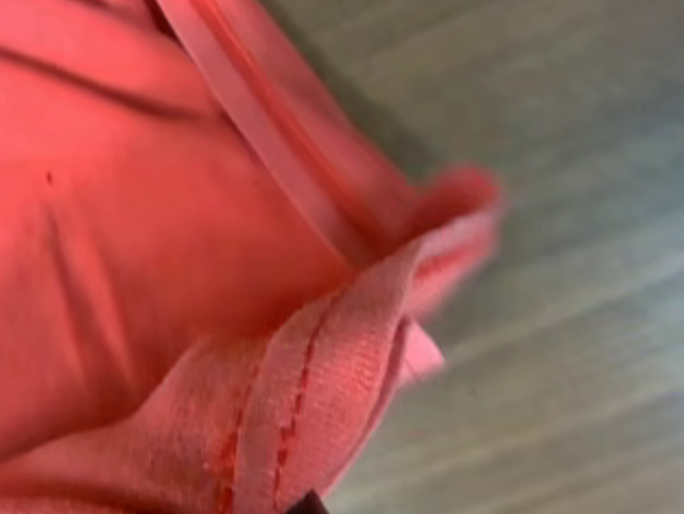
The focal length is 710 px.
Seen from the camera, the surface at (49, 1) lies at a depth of 19.2 centimetres.
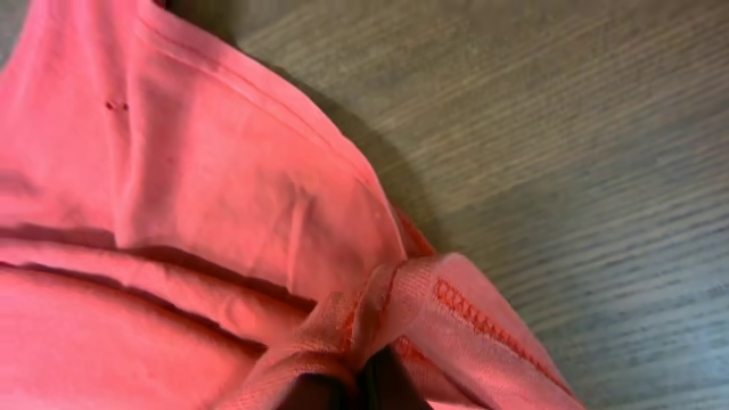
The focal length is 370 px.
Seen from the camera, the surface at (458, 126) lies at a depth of 13.0 centimetres.
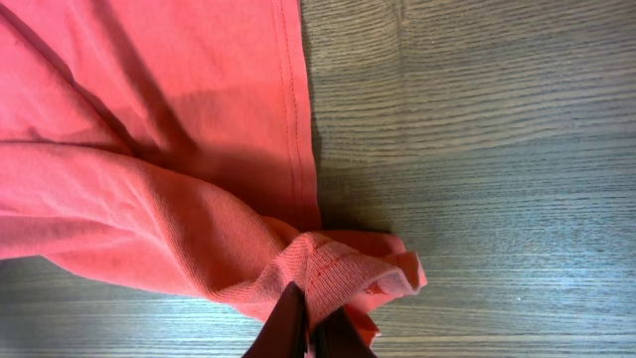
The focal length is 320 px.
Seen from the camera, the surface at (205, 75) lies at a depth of 18.9 centimetres.
